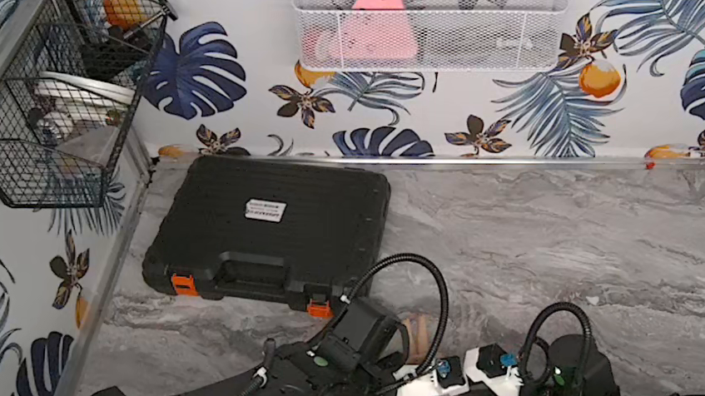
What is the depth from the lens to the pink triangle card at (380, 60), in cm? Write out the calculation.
Edge pixels: (346, 60), (414, 60)
Real span ≈ 10.0 cm
Span in pixels = 414 - 346 = 68 px
Focal length ≈ 620 px
Depth = focal length · real span / span in pixels = 620 · 10.0 / 68 = 91.2 cm
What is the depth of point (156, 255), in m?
1.01
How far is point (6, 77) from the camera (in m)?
0.79
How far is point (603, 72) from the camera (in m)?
1.12
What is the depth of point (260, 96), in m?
1.16
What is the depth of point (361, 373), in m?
0.73
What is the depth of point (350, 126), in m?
1.22
